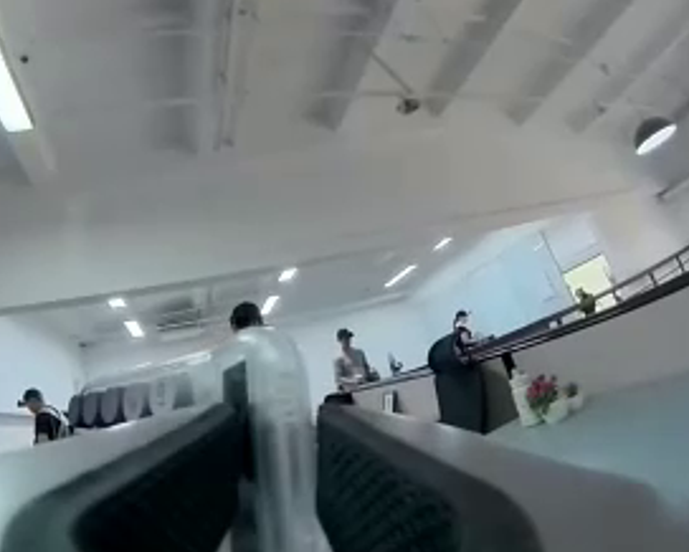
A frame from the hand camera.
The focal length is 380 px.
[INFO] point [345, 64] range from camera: 3.2 m
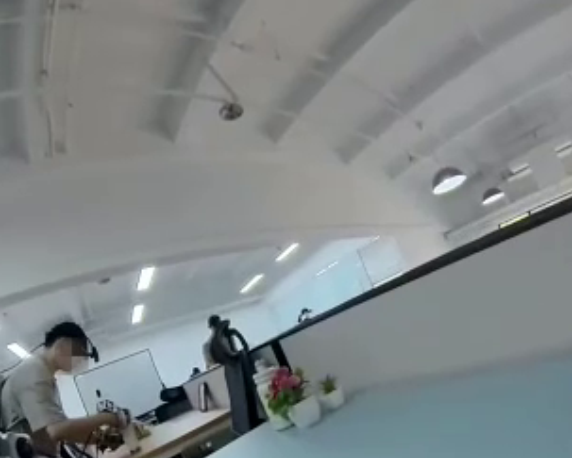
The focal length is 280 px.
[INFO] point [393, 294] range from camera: 0.6 m
